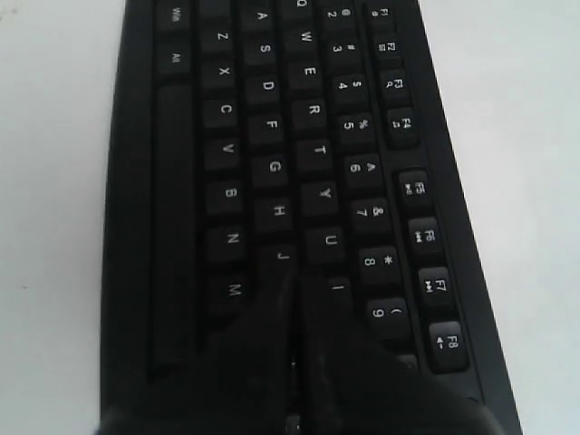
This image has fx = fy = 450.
1. Need the left-right offset of the keyboard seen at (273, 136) wrt the fingertips.
0.7 cm to the left.
2. How far back from the lens is the keyboard?
18.3 cm.
3. To point my fingers straight at the keyboard, up or down in my image?
Up.
